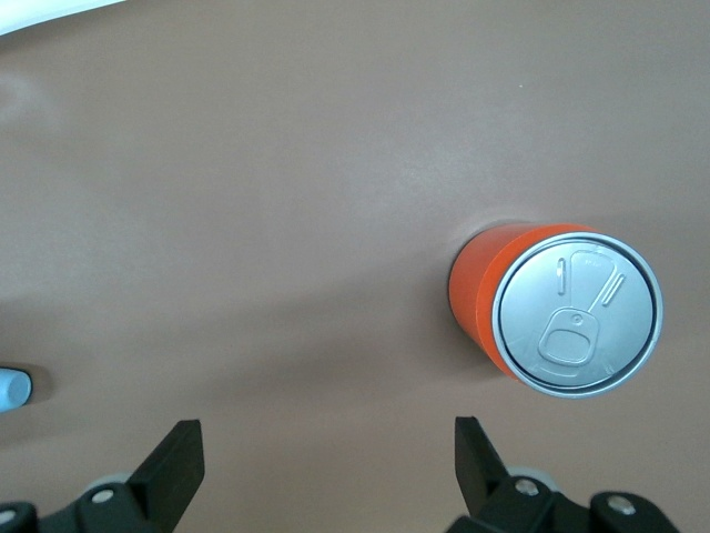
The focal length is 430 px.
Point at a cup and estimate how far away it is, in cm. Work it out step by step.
Location: (12, 389)
Edges: (16, 369), (16, 408)
Size in pixels = 408 - 369 = 39 px
True size ≈ 5.7 cm
Distance from the camera = focal length · true size / size in pixels = 430 · 5.7 / 39 = 62.8 cm
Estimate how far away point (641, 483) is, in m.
0.64
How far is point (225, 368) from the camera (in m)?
0.65
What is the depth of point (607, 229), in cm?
60.0
